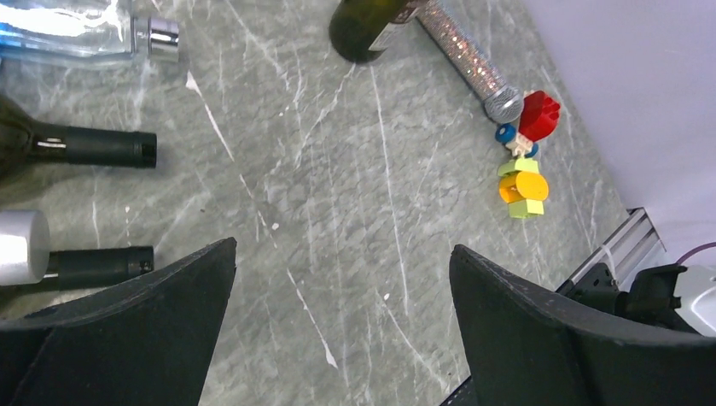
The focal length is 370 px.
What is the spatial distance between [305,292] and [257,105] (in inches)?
7.86

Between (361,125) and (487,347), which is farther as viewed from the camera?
(361,125)

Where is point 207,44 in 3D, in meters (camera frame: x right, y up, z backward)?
(-0.155, 0.163, -0.377)

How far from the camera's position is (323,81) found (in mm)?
430

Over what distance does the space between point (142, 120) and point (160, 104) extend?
0.075 feet

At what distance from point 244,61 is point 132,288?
0.353 metres

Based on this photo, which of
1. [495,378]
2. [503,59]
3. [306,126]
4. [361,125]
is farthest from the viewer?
[503,59]

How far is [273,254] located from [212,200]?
0.077 m

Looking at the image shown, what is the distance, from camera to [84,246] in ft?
0.956

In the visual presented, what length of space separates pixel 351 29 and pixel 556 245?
1.391 ft

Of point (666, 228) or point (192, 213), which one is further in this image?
point (666, 228)

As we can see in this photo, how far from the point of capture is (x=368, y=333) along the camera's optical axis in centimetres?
38.4

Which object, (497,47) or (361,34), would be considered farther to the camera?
(497,47)

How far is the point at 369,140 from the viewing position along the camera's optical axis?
0.441 m

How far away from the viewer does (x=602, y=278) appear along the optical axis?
56.9cm

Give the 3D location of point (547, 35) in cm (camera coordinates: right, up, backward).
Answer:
(35.4, 31.2, -68.5)

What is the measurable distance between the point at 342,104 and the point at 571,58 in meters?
0.494

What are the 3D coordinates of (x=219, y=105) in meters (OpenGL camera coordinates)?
(-0.139, 0.097, -0.368)

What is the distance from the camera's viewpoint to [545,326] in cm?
8.2

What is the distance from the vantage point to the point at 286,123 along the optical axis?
397mm

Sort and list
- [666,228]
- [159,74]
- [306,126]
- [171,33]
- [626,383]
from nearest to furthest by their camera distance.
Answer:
[626,383] → [171,33] → [159,74] → [306,126] → [666,228]

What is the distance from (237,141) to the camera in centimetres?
36.8

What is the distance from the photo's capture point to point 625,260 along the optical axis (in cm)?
62.2
